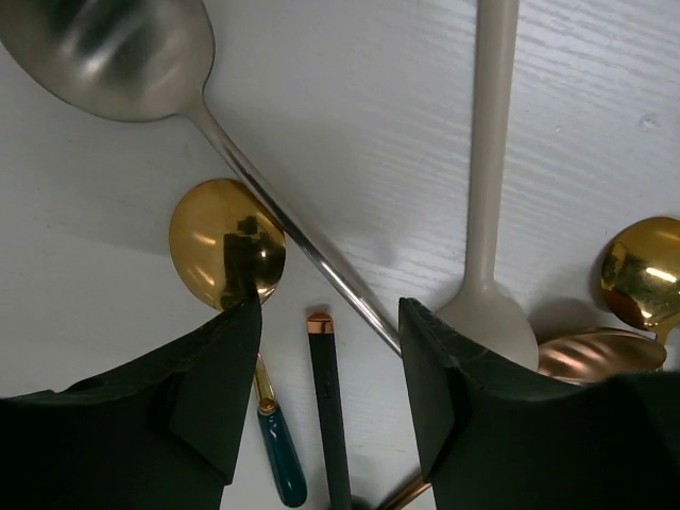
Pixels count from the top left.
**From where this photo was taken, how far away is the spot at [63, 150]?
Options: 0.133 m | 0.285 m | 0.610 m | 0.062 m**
0.133 m

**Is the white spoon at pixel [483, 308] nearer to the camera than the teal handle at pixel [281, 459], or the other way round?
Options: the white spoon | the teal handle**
the white spoon

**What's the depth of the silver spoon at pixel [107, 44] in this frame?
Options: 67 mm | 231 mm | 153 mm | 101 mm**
101 mm

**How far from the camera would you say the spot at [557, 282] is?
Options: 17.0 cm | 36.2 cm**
17.0 cm

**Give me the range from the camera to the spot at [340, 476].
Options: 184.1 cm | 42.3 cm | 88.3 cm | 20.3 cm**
20.3 cm

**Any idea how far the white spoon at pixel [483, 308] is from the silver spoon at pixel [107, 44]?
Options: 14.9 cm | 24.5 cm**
14.9 cm

